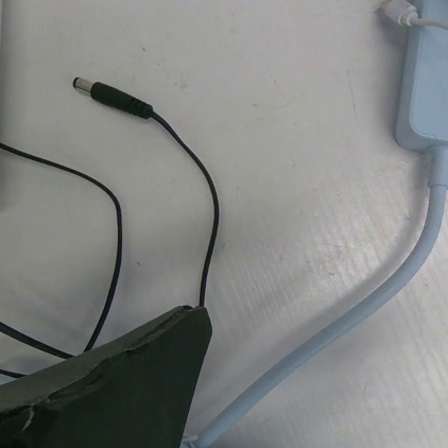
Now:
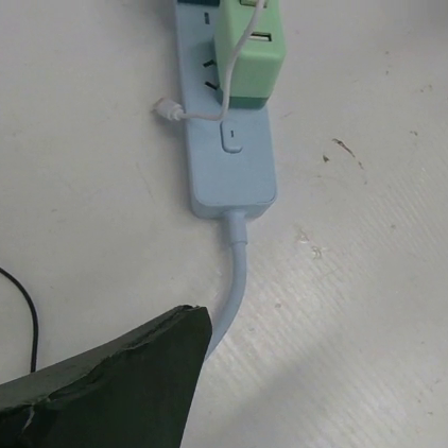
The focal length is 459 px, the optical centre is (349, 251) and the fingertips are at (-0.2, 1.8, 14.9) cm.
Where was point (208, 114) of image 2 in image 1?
out of view
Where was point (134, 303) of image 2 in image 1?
[313, 223]
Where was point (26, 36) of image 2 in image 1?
out of view
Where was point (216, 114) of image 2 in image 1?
out of view
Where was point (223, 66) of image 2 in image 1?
out of view
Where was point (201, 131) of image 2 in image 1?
[434, 43]
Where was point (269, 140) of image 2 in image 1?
out of view
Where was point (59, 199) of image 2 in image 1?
[263, 94]
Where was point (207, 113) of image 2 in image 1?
out of view
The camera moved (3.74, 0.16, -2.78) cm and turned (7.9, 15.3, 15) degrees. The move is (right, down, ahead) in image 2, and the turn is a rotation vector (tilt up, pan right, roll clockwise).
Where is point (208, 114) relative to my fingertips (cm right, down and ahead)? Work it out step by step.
Match in image 1: out of view, so can't triangulate
Depth ~ 21.7 cm
Right of the camera = (x - centre x) * depth / focal length = (208 - 349) * 21.7 / 459 = -6.7 cm
Down from the camera = (y - centre y) * depth / focal length = (114 - 251) * 21.7 / 459 = -6.5 cm
From the fingertips = (right, down, depth) - fingertips = (-6.7, -6.5, 21.7) - (-0.2, 1.8, 14.9) = (-6.5, -8.3, 6.8) cm
Would closing now pinch that exact spot? no
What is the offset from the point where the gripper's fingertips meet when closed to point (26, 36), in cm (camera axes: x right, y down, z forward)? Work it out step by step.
Match in image 1: out of view, so can't triangulate
Depth ~ 23.5 cm
Right of the camera ~ -17.0 cm
Down from the camera ~ -11.2 cm
From the fingertips = (right, down, depth) - fingertips = (-17.0, -11.2, 23.5) - (-0.2, 1.8, 14.9) = (-16.8, -13.0, 8.6) cm
Would closing now pinch that exact spot? no
